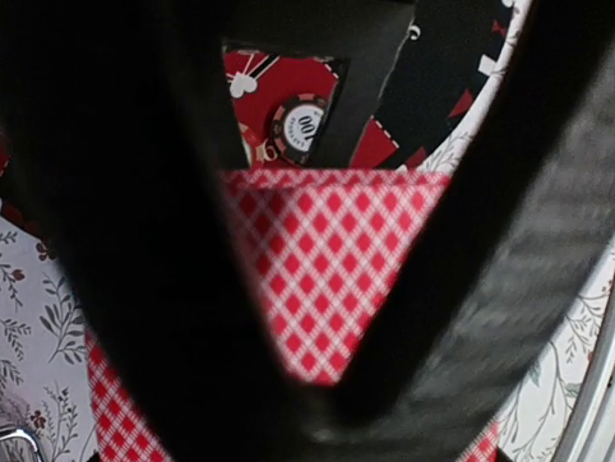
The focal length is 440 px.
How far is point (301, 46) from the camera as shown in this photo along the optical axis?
100 millimetres

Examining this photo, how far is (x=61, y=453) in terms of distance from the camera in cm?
25.6

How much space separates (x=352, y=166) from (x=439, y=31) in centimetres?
10.5

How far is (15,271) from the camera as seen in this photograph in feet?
0.82

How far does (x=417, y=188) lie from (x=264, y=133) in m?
0.19

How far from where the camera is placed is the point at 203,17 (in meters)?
0.09

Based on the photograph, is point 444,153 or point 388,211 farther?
point 444,153

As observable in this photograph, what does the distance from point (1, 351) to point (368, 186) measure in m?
0.31

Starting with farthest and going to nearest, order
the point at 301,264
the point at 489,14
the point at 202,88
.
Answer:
the point at 489,14 → the point at 202,88 → the point at 301,264

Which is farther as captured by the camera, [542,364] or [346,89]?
[542,364]

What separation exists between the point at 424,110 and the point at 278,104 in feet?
0.28

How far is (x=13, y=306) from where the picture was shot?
252 mm

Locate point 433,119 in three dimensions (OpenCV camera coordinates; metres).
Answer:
(0.075, -0.066, 0.247)

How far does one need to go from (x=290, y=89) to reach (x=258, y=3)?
0.15 metres

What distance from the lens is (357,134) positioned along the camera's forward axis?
11.0 cm

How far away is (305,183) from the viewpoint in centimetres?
6.1

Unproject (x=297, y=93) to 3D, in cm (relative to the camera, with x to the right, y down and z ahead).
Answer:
(-0.5, -8.0, 24.6)

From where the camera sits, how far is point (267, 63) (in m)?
0.24

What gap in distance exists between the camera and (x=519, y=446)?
0.844 ft

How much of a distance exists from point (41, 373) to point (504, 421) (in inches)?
12.56

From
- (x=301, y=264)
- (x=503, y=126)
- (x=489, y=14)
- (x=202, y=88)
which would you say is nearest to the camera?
(x=503, y=126)

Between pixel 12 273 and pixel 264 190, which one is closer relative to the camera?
pixel 264 190

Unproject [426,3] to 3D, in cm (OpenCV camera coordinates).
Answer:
(7.7, -14.5, 24.5)
